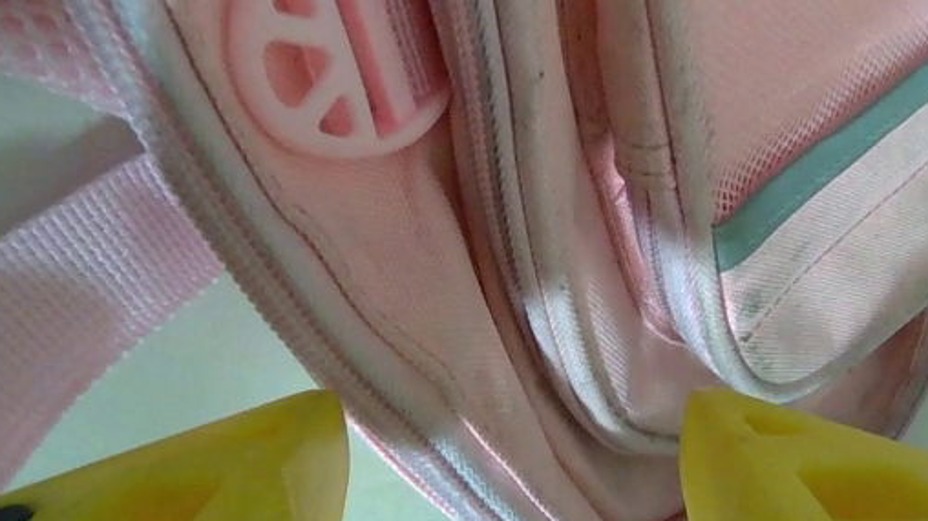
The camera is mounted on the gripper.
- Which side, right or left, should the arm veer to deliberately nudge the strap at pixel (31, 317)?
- Left.
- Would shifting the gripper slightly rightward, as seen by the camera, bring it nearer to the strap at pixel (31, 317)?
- No.
